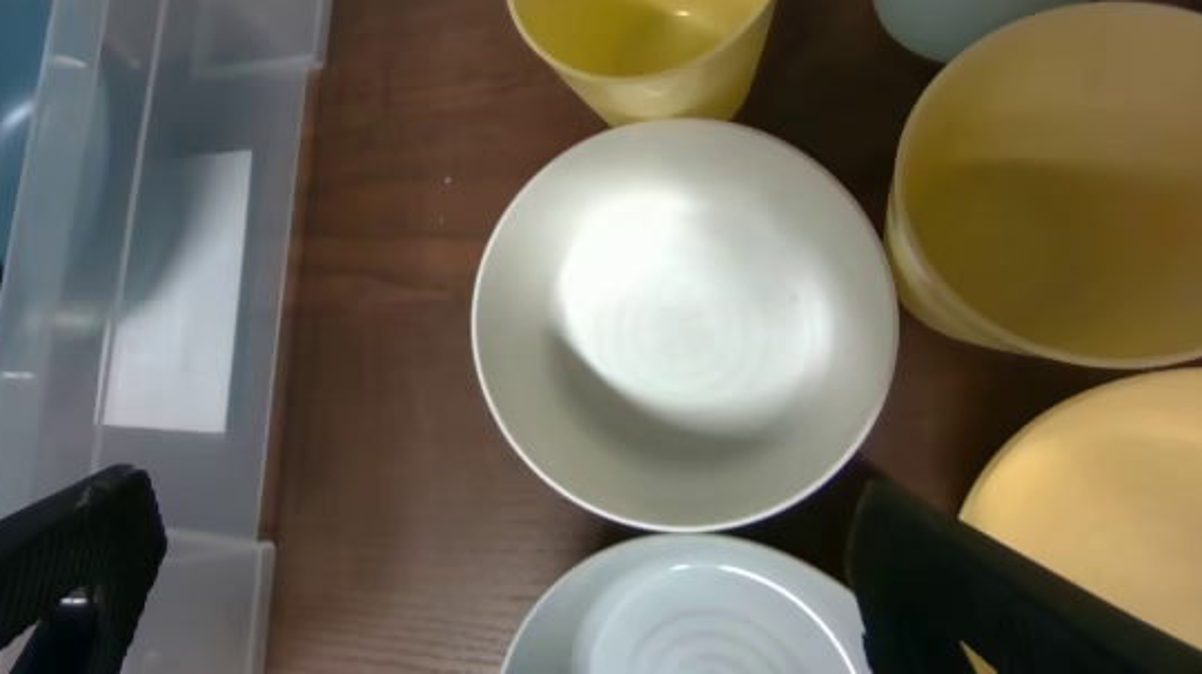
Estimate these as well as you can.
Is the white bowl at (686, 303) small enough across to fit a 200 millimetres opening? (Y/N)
Y
